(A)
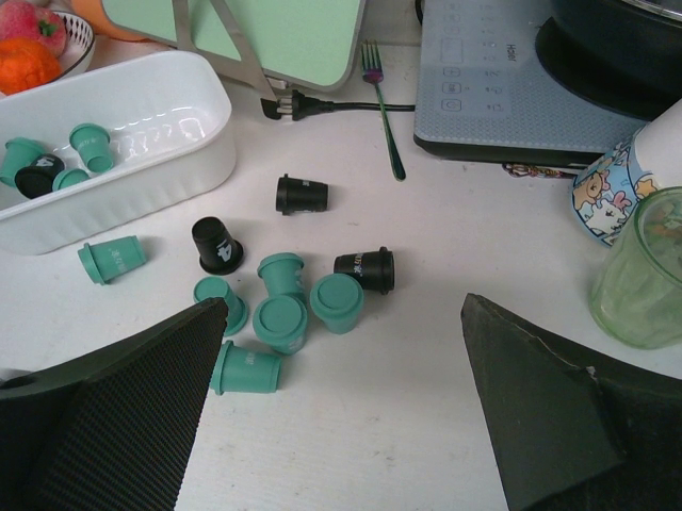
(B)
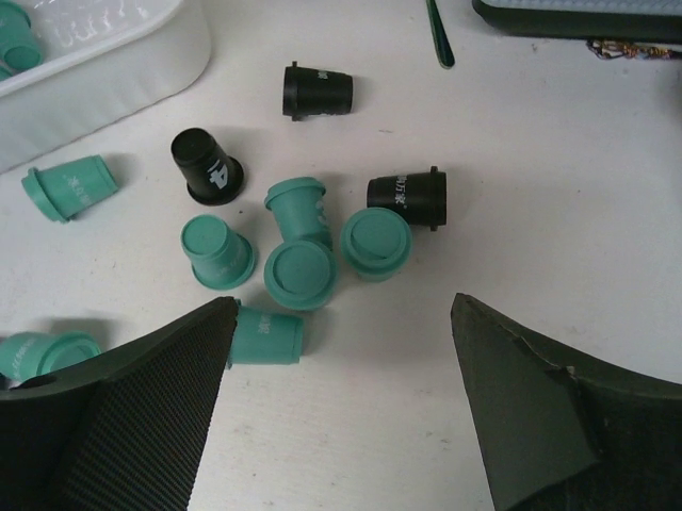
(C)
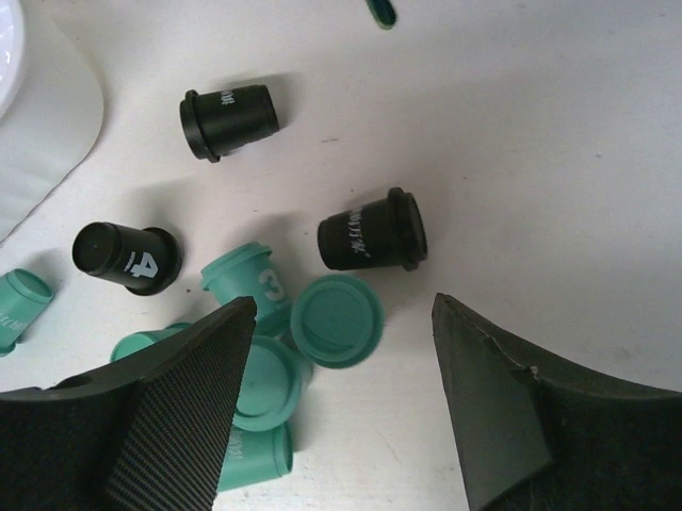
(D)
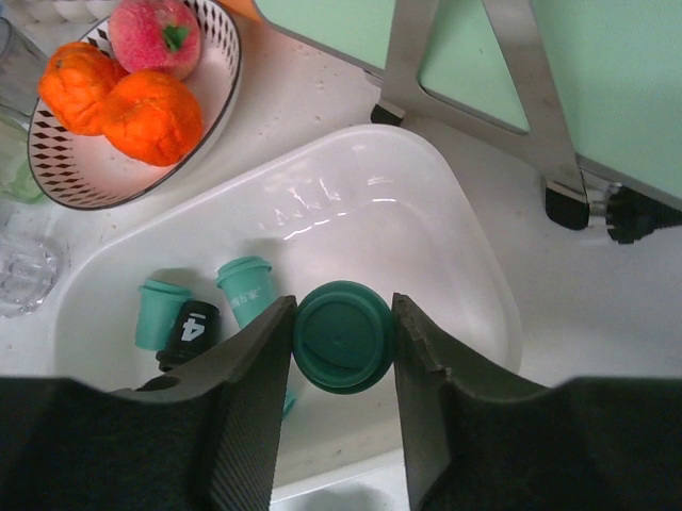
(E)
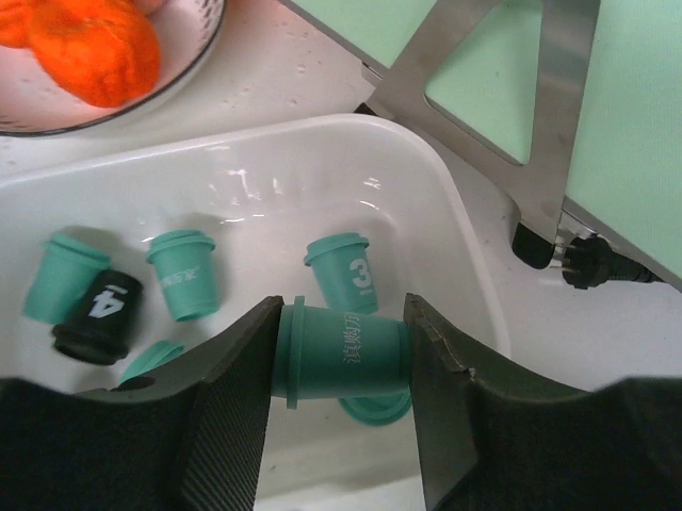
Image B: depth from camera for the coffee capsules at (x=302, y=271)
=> 8.0 inches.
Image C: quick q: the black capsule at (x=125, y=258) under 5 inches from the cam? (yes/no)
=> No.
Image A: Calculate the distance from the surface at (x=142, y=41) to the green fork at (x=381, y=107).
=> 13.6 inches.
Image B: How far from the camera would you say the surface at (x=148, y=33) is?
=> 9.1 inches.
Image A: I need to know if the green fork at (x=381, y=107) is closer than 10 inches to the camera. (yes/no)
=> No.
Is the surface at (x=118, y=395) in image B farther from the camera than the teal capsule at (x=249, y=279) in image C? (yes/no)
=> No.
